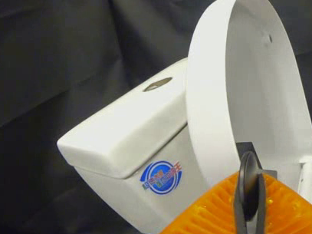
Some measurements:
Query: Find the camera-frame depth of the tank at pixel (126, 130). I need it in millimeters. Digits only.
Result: 227
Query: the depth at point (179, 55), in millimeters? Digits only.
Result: 1096
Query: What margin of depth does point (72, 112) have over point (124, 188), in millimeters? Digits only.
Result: 736
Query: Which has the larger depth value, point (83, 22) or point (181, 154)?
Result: point (83, 22)
